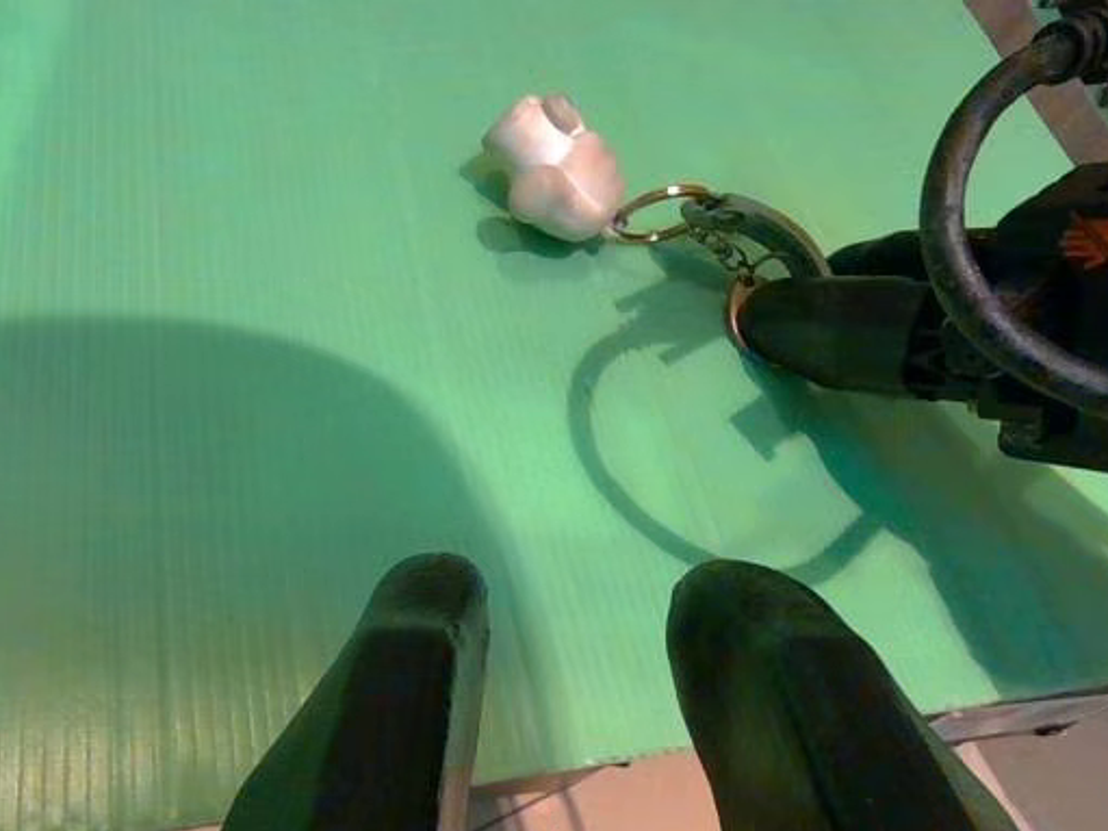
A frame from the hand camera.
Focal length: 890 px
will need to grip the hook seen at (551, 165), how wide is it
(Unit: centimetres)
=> I'd say 3.6 cm.
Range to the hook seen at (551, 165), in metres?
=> Depth: 0.202 m.
